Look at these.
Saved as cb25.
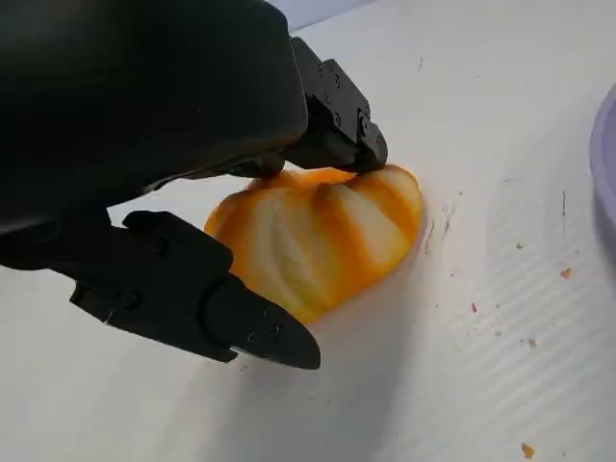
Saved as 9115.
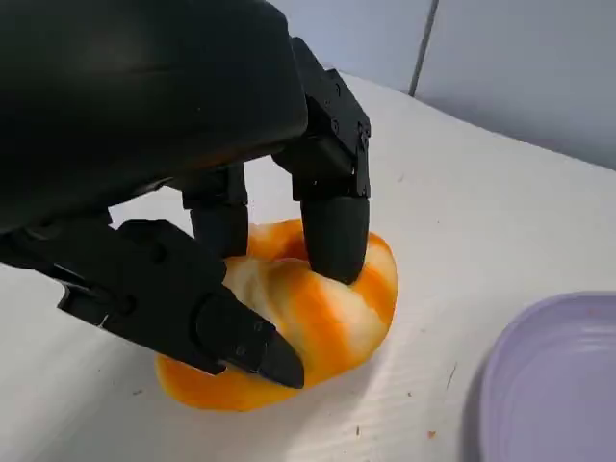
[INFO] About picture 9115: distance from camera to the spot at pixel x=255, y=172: 314 mm
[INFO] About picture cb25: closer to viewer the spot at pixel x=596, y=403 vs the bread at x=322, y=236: the spot at pixel x=596, y=403
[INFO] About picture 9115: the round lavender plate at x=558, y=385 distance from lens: 185 mm
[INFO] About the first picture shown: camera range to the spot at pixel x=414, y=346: 143 mm
